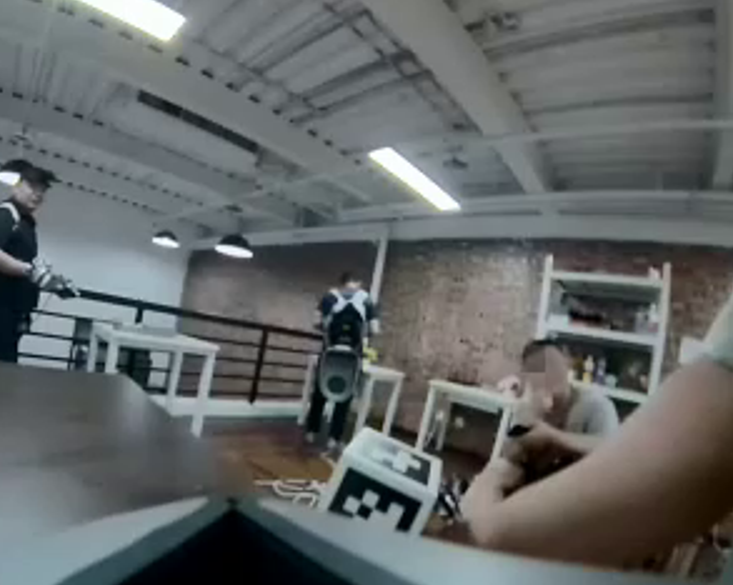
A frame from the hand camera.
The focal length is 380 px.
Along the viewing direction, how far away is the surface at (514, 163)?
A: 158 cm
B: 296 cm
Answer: B
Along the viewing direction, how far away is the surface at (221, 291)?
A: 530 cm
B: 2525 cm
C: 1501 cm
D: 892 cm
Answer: A
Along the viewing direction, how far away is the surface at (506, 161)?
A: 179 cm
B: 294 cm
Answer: B
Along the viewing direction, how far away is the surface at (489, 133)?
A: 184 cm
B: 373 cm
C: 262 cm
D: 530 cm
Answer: C
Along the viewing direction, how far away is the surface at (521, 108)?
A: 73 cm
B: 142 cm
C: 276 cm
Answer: C
